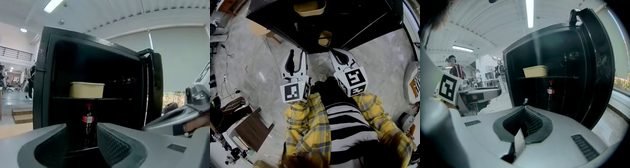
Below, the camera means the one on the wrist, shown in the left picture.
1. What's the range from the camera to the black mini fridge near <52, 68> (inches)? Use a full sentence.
The black mini fridge near <52, 68> appears at a camera distance of 6.1 in.
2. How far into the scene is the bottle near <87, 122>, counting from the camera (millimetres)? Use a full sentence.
The estimated depth of the bottle near <87, 122> from the camera is 393 mm.
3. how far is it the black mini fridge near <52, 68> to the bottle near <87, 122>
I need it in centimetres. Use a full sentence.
A straight line from the black mini fridge near <52, 68> to the bottle near <87, 122> would be 32.8 cm long.
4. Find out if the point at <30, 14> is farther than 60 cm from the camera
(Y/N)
Y
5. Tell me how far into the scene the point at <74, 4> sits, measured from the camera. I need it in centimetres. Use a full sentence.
The camera sees the point at <74, 4> at a depth of 131.4 cm.
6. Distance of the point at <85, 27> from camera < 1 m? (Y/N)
N
